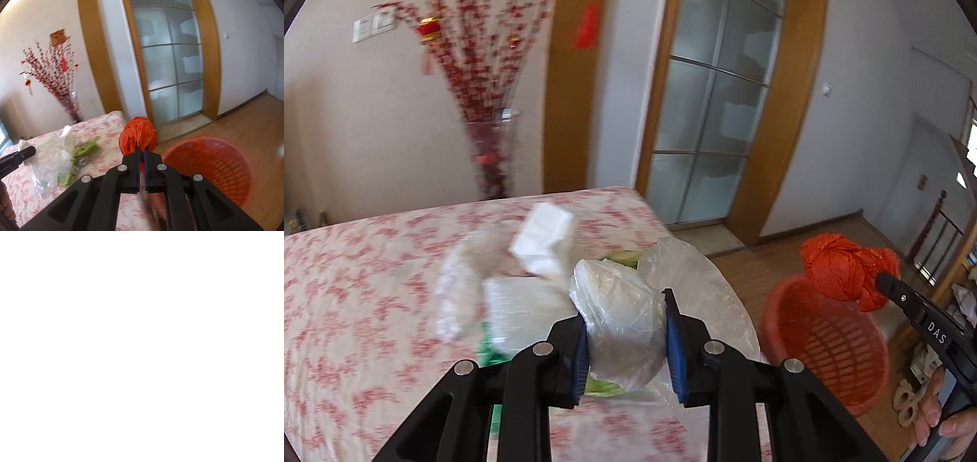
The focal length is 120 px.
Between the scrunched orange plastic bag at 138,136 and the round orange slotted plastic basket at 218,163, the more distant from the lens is the round orange slotted plastic basket.
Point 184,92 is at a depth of 5 feet.
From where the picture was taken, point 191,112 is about 6 feet away.
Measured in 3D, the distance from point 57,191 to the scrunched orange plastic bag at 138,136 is 1 foot.
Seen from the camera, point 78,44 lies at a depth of 2 feet.
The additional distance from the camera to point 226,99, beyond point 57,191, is 4 feet.
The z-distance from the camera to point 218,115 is 5 feet.
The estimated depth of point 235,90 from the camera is 5 feet.
